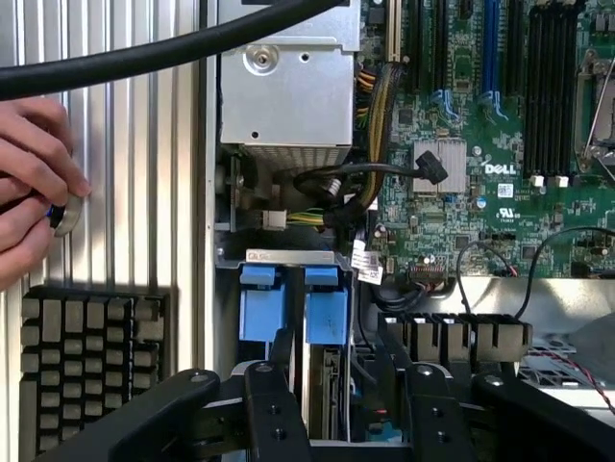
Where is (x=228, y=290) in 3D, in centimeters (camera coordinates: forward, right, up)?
(19.2, -4.0, -2.8)

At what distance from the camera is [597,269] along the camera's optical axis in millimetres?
324

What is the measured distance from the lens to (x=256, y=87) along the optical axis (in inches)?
6.93

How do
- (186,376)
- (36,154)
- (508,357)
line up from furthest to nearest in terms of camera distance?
(36,154) > (508,357) > (186,376)

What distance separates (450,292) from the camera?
33.7cm

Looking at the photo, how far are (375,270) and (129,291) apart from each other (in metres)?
0.235

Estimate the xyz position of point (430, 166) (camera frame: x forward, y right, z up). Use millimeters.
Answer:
(264, 87, 48)

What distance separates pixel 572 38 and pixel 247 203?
30.9cm

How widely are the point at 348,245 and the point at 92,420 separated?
0.270 metres

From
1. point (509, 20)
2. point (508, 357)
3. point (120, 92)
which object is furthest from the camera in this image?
point (120, 92)

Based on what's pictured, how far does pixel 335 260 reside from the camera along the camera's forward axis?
19.8cm

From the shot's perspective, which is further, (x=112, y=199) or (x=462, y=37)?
(x=112, y=199)

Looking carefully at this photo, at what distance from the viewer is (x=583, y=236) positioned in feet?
1.071

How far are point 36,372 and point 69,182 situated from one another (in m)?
0.169

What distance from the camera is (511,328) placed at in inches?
10.02

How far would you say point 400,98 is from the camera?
32.2cm

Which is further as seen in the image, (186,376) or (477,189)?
(477,189)

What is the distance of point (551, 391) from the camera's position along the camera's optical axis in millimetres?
251

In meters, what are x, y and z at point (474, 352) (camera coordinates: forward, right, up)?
(0.257, 0.114, -0.081)

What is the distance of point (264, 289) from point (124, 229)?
21.9cm

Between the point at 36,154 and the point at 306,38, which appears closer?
the point at 306,38

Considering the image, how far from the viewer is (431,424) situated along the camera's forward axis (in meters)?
0.081

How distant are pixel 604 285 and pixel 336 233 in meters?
0.258
